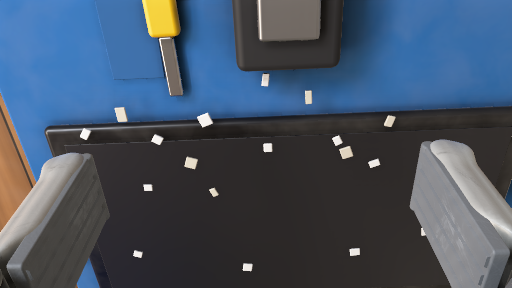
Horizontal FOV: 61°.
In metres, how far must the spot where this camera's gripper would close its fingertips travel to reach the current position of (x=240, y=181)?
0.334

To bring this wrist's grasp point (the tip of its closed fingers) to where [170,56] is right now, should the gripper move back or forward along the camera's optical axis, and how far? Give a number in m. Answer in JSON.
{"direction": "forward", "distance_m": 0.263}

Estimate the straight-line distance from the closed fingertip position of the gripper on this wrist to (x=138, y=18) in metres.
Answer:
0.297

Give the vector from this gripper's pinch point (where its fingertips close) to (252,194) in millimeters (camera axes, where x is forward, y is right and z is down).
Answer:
(342, -4, 44)

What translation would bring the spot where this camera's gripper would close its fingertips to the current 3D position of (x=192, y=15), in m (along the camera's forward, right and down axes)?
(0.252, -0.056, -0.124)

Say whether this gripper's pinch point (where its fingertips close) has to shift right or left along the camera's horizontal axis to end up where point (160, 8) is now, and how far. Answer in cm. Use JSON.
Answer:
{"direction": "left", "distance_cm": 8.1}

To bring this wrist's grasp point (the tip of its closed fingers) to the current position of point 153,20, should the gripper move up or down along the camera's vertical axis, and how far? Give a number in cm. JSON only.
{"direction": "up", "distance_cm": 11.7}

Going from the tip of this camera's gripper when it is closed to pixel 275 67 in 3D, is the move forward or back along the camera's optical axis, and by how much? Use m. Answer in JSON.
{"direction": "forward", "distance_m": 0.240}

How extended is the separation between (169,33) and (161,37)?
0.011 metres

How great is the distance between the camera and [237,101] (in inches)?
17.10

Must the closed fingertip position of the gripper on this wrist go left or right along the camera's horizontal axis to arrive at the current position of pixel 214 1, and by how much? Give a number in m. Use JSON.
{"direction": "left", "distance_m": 0.036}

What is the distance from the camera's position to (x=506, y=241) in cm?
9.7

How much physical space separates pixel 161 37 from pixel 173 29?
0.63 inches

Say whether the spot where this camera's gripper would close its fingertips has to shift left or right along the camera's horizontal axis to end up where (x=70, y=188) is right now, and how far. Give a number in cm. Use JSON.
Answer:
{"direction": "left", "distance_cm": 5.0}

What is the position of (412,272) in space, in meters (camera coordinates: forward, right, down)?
(0.548, 0.196, 0.161)

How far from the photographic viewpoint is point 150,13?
374 millimetres

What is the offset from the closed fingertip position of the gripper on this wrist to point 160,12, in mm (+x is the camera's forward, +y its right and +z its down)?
(237, -82, -123)

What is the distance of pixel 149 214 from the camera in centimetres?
49.3

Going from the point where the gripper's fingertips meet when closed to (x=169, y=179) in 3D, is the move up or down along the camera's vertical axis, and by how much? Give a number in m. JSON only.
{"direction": "down", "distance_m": 0.027}

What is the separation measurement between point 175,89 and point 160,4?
0.081 meters
